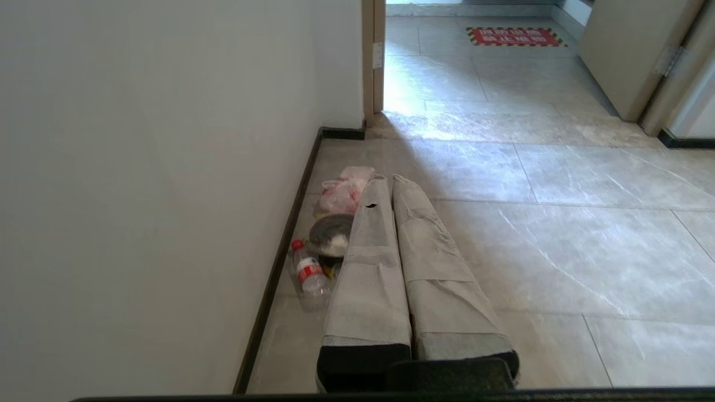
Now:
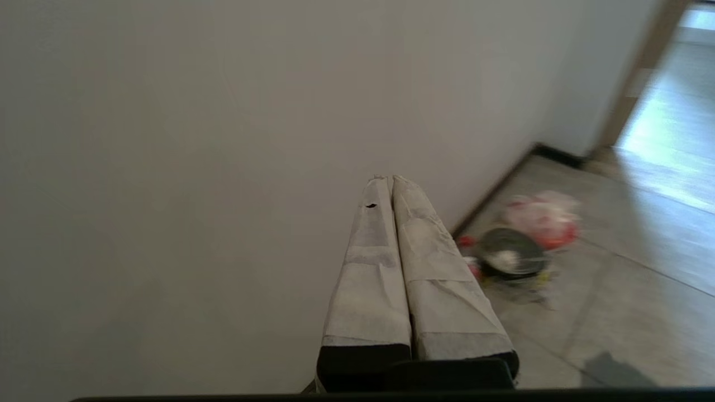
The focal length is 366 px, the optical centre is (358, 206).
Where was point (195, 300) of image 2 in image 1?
[178, 240]
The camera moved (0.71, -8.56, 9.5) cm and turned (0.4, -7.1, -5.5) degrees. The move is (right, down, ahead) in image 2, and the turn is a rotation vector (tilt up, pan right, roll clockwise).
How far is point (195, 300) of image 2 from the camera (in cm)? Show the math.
Match in image 1: (178, 240)
Lens distortion: small
Corrected for the turn = (178, 240) rotated by (-0.4, 7.1, 5.5) degrees = (229, 226)
Shift in y = 226 - 300 = -74 px
Pixels from centre = 226 - 206 = 20 px
Depth = (focal length · move down - pixels from centre · move ahead) / shift = (366 · (-8.56) - 20 · 9.5) / (-74) = (-3132.96 - 190) / (-74) = -3322.96 / (-74) = 44.9 cm
